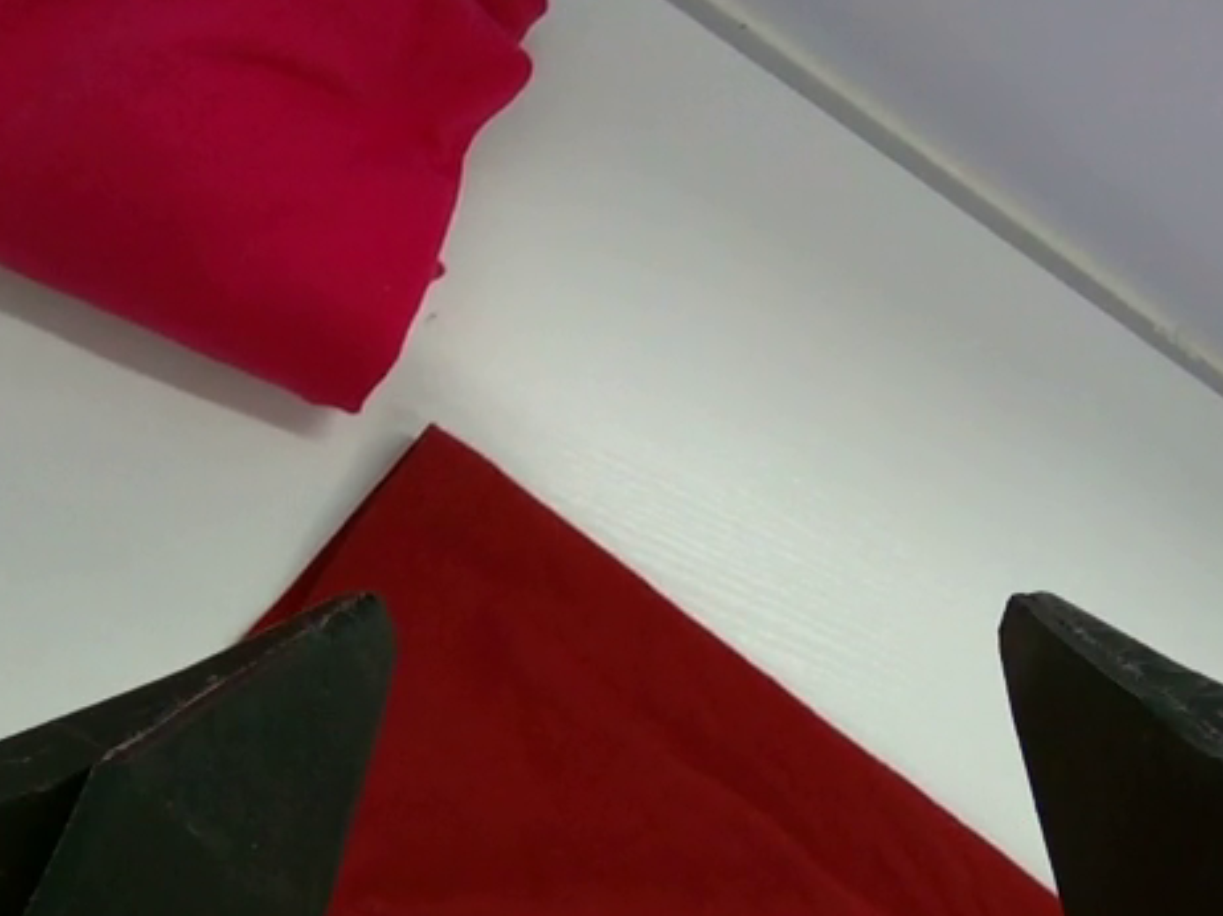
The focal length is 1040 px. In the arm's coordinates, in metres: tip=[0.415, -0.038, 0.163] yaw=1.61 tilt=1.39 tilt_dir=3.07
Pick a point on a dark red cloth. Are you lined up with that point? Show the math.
Dark red cloth: at (191, 80)
Going straight down, the gripper lands at: (417, 786)
Gap right in the picture ≈ -0.088 m
Gap up in the picture ≈ 0.149 m
Picture right, in the arm's axes = (cos(yaw), sin(yaw)) = (cos(1.61), sin(1.61)) = (-0.039, 0.999)
Picture up, in the arm's axes = (-sin(yaw), cos(yaw)) = (-0.999, -0.039)
Move = gap right × picture right + gap up × picture up = -0.088 × (-0.039, 0.999) + 0.149 × (-0.999, -0.039) = (-0.145, -0.094) m
Target = tip + move = (0.415, -0.038) + (-0.145, -0.094) = (0.270, -0.132) m
Distance to move = √((-0.145)² + (-0.094)²) = 0.173 m
Lined up (within 0.02 m)? 0.173 ≥ 0.02, so no
